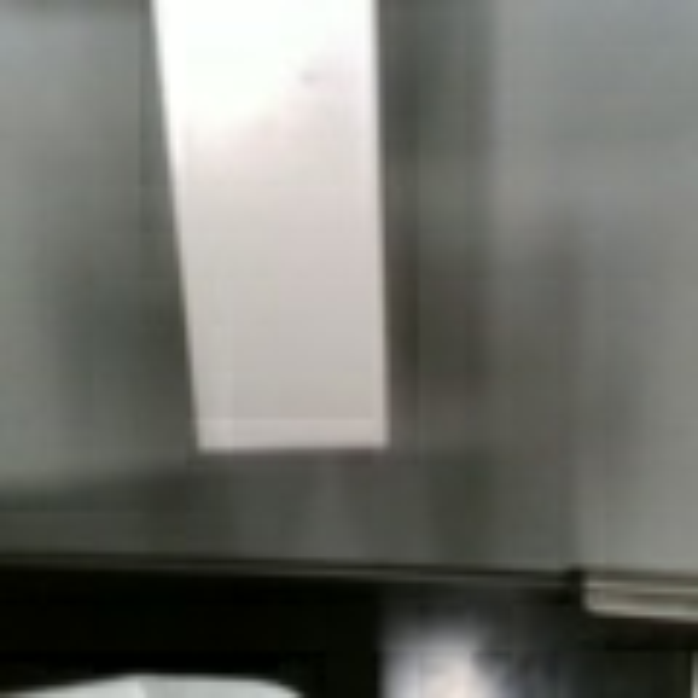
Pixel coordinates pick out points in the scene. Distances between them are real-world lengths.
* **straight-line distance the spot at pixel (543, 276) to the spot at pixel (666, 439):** 4 centimetres
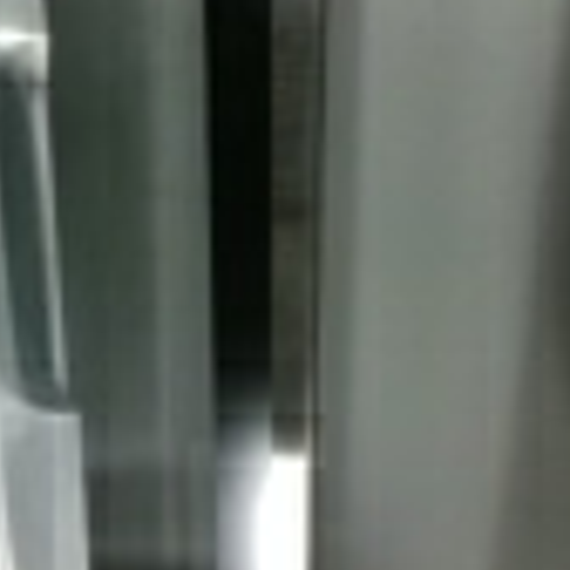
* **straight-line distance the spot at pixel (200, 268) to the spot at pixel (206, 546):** 8 centimetres
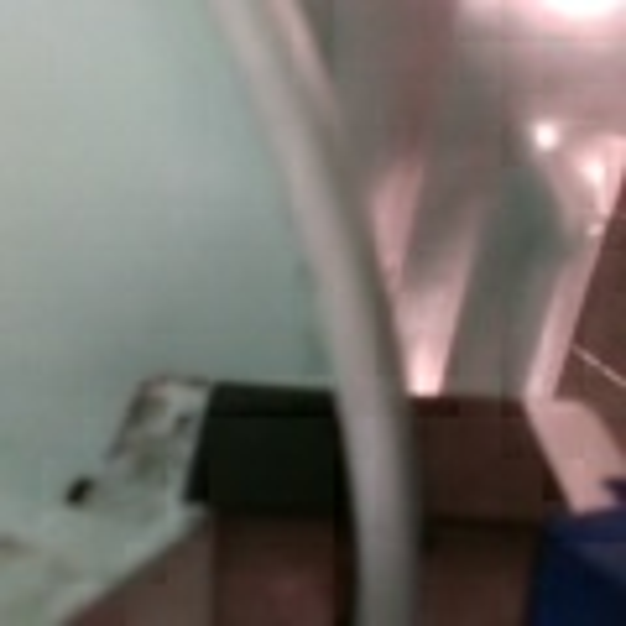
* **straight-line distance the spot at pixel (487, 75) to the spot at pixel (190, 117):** 4 centimetres
